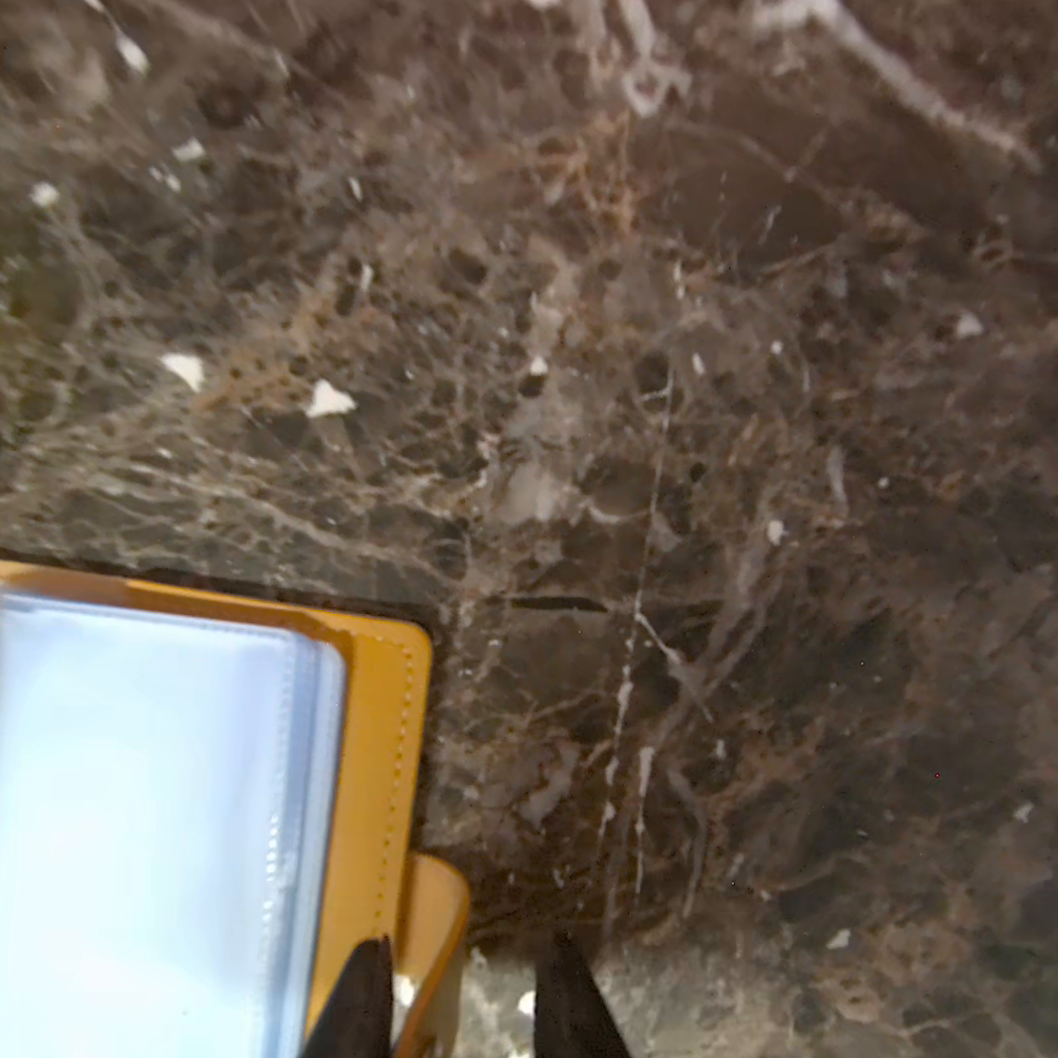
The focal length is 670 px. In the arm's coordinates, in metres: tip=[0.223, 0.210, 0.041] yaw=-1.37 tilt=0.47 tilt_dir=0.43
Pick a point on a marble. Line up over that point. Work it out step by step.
Marble: at (858, 336)
Going straight down, the gripper lands at: (470, 880)
Error right in the image ≈ 0.068 m
Error up in the image ≈ 0.091 m
Image right, in the arm's axes = (cos(yaw), sin(yaw)) = (cos(-1.37), sin(-1.37)) = (0.199, -0.980)
Image up, in the arm's axes = (-sin(yaw), cos(yaw)) = (0.980, 0.199)
Move = error right · image right + error up · image up = 0.068 · (0.199, -0.980) + 0.091 · (0.980, 0.199) = (0.103, -0.049) m
Target = tip + move = (0.223, 0.210) + (0.103, -0.049) = (0.326, 0.161) m
Length of the move = √(0.103² + (-0.049)²) = 0.114 m
Lined up to begin with (within 0.02 m)? 0.114 ≥ 0.02, so no
